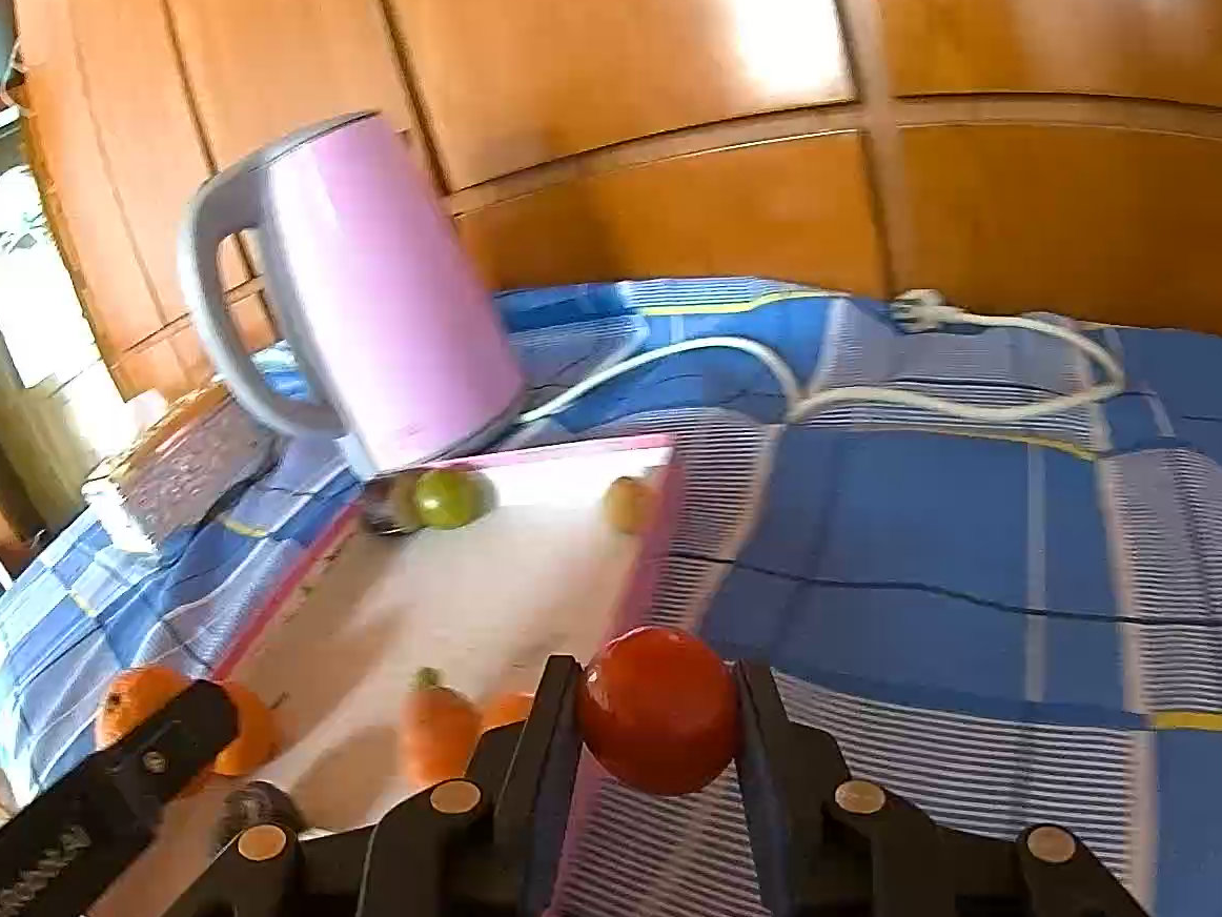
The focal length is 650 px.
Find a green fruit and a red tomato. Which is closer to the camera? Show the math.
Green fruit: pixel (449, 500), depth ≈ 33.2 cm
Red tomato: pixel (659, 698), depth ≈ 10.4 cm
Comparison: 10.4 < 33.2
Closer to the camera: red tomato
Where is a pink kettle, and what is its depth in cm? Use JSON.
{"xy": [385, 314], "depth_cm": 35.8}
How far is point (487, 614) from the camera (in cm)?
27.5
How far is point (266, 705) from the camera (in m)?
0.250
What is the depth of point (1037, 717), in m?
0.175
